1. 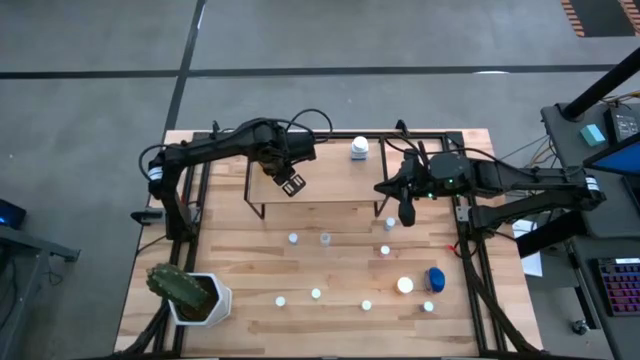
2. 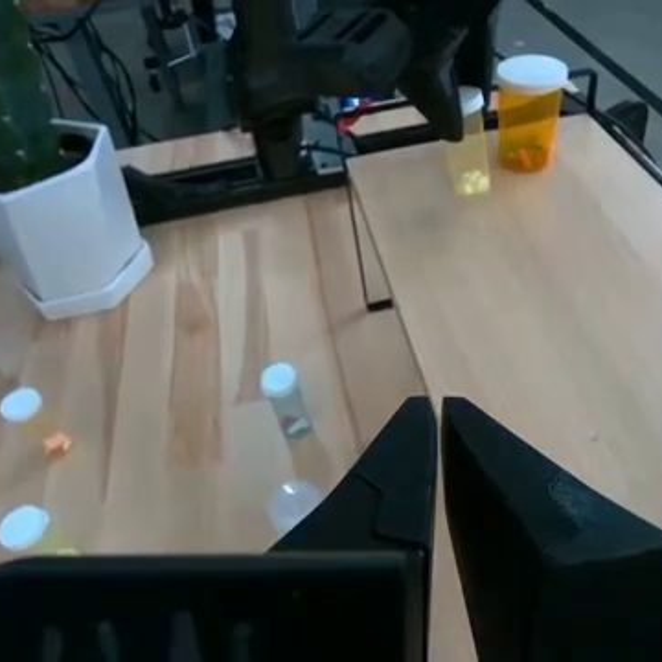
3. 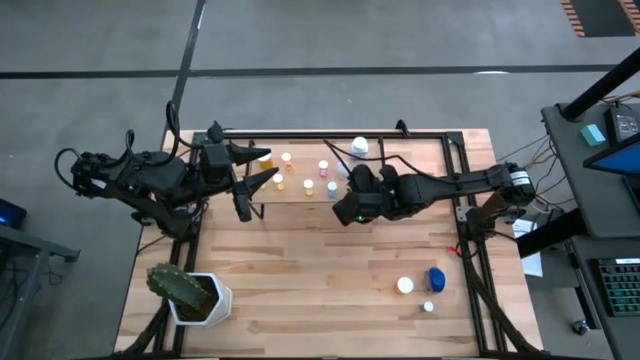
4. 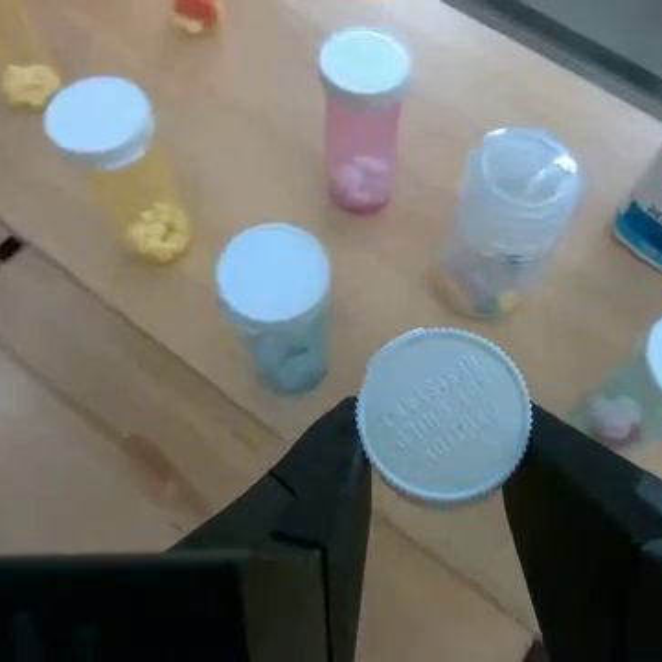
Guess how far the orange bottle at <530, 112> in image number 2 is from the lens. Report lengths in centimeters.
The orange bottle at <530, 112> in image number 2 appears at a camera distance of 38.9 cm.
